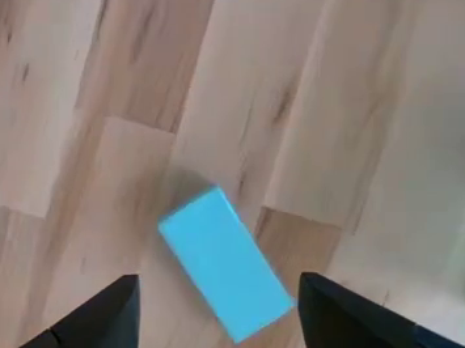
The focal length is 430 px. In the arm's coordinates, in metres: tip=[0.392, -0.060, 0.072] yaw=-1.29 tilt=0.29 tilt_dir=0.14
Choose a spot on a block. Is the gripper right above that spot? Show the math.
Block: pixel (206, 234)
Where the gripper would land: (203, 251)
Error right in the image ~ 0.001 m
Error up in the image ~ 0.007 m
Image right, in the arm's axes = (cos(yaw), sin(yaw)) = (cos(-1.29), sin(-1.29)) = (0.277, -0.961)
Image up, in the arm's axes = (-sin(yaw), cos(yaw)) = (0.961, 0.277)
Move = error right * image right + error up * image up = 0.001 * (0.277, -0.961) + 0.007 * (0.961, 0.277) = (0.007, 0.001) m
Goal = tip + move = (0.392, -0.060) + (0.007, 0.001) = (0.399, -0.059) m
Length of the move = sqrt(0.007**2 + 0.001**2) = 0.007 m
Lined up (within 0.02 m)? 0.007 < 0.02, so yes
